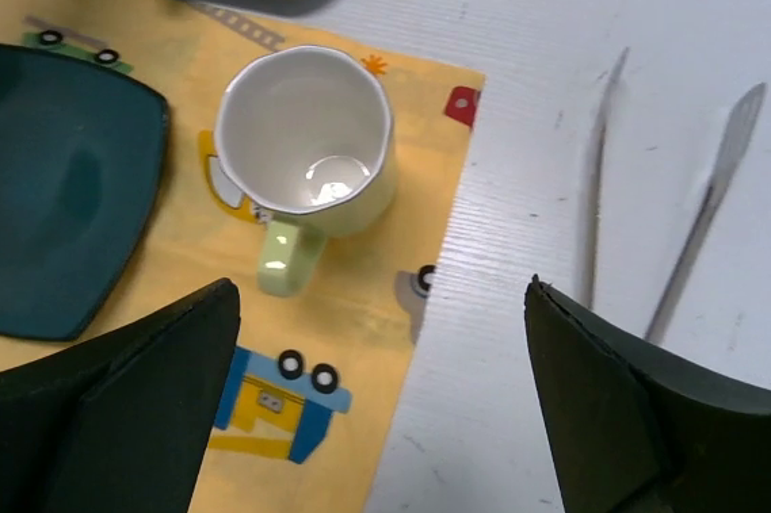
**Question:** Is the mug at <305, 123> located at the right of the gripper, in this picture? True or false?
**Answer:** False.

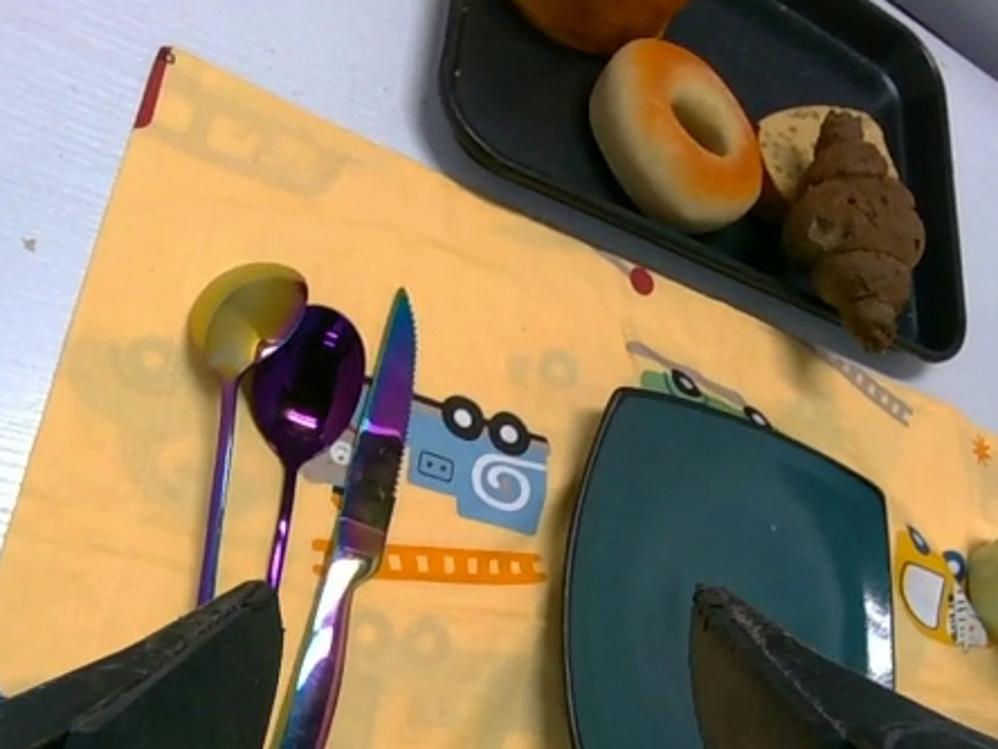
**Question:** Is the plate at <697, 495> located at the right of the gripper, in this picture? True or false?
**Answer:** True.

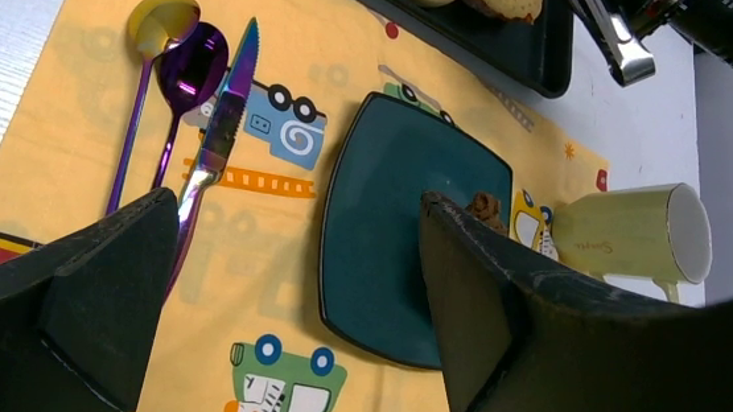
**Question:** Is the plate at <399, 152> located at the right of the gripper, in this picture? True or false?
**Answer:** True.

